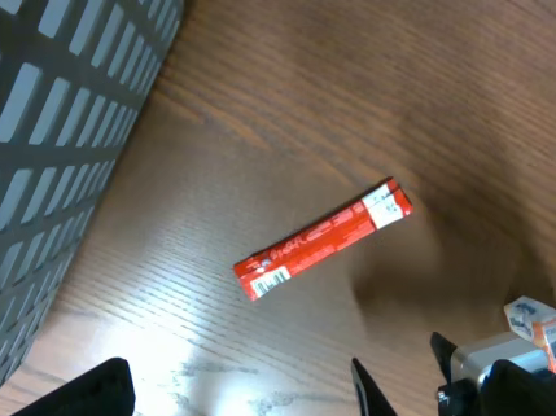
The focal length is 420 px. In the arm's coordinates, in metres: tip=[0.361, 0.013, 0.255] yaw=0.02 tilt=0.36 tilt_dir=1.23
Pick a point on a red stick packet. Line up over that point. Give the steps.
Red stick packet: pixel (381, 206)
Where the gripper would land: (262, 235)
Gap right in the image ≈ 0.101 m
Gap up in the image ≈ 0.025 m
Image right, in the arm's axes = (cos(yaw), sin(yaw)) = (cos(0.02), sin(0.02)) = (1.000, 0.020)
Image up, in the arm's axes = (-sin(yaw), cos(yaw)) = (-0.020, 1.000)
Move = gap right * image right + gap up * image up = 0.101 * (1.000, 0.020) + 0.025 * (-0.020, 1.000) = (0.101, 0.027) m
Goal = tip + move = (0.361, 0.013) + (0.101, 0.027) = (0.462, 0.040) m
Distance to move = sqrt(0.101^2 + 0.027^2) = 0.105 m
Lined up to begin with (within 0.02 m)? 0.105 >= 0.02, so no
